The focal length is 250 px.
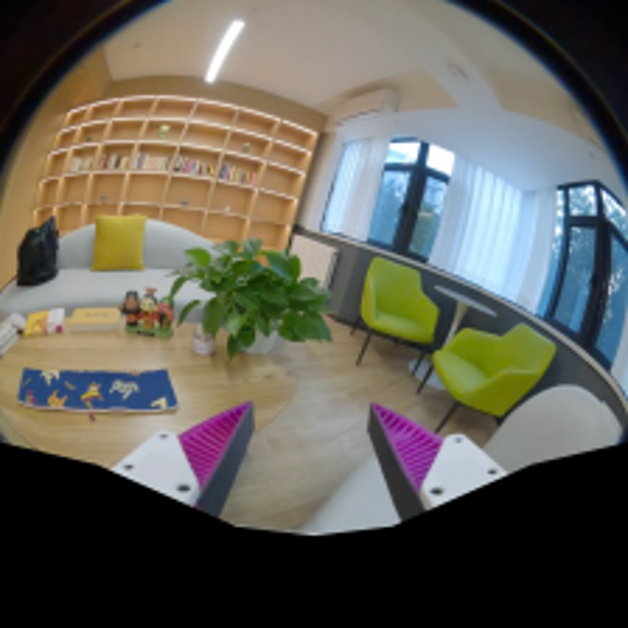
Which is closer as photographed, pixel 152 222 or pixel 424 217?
pixel 152 222

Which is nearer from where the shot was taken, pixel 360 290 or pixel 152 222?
pixel 152 222

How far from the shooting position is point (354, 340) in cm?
236.3

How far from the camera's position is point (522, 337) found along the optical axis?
115.9 cm

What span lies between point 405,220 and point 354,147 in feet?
4.181

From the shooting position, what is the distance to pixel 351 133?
2542 millimetres

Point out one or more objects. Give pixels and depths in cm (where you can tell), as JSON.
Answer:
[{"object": "white sofa", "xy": [110, 287], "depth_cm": 92.4}, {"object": "leafy green plant", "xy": [253, 292], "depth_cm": 56.3}, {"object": "low table", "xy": [91, 377]}, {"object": "wooden floor", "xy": [304, 393], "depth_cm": 137.6}]

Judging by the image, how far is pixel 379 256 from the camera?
251.2cm

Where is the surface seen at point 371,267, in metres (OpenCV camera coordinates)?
(0.519, -0.412, 2.167)

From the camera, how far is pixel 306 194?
3.154m

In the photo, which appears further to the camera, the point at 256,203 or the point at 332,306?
the point at 256,203

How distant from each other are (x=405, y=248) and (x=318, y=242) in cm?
108.6

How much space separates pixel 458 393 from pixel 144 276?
1916 millimetres

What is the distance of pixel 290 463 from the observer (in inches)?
34.95

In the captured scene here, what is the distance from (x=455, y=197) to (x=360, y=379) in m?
2.303

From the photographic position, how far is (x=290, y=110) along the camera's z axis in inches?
91.92

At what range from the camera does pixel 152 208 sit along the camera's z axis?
7.461 ft

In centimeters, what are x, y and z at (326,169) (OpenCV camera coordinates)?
(16.5, -192.9, 289.8)
